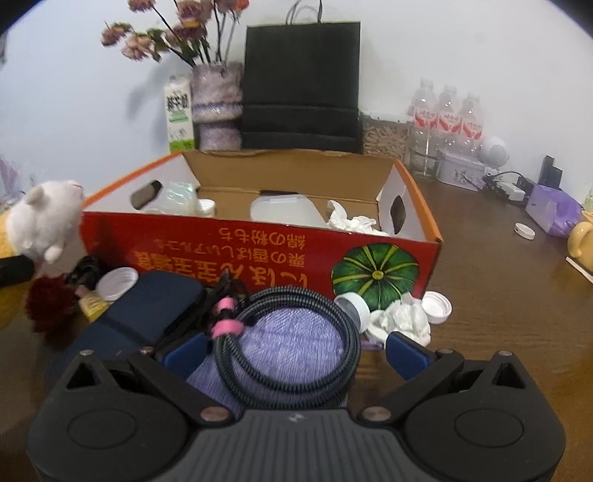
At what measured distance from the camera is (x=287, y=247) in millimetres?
181

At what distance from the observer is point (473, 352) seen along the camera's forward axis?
0.573ft

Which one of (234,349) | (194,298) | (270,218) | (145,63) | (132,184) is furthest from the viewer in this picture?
(145,63)

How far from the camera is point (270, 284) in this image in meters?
0.205

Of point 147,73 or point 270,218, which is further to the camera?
point 147,73

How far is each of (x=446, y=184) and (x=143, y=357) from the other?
0.609 meters

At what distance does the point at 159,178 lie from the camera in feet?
1.104

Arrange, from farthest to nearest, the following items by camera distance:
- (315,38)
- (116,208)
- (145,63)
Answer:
1. (145,63)
2. (315,38)
3. (116,208)

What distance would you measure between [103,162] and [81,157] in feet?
0.543

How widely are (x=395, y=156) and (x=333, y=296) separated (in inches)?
18.44

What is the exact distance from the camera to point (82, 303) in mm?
189

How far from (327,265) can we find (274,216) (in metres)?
0.083

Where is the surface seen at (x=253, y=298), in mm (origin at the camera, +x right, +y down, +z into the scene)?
(-30, 21, 187)

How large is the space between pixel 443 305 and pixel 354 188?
0.747ft

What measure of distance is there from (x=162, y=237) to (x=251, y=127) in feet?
1.536

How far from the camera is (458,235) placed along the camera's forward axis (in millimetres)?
324

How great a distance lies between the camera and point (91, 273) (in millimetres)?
215

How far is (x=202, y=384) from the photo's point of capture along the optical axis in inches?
5.88

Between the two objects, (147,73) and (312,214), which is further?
(147,73)

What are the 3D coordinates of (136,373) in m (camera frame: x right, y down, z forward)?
(-0.051, 0.034, 0.073)

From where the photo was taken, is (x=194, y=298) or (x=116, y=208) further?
(x=116, y=208)

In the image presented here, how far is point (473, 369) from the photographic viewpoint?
7.6cm

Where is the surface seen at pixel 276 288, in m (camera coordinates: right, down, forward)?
(-0.015, 0.015, 0.192)
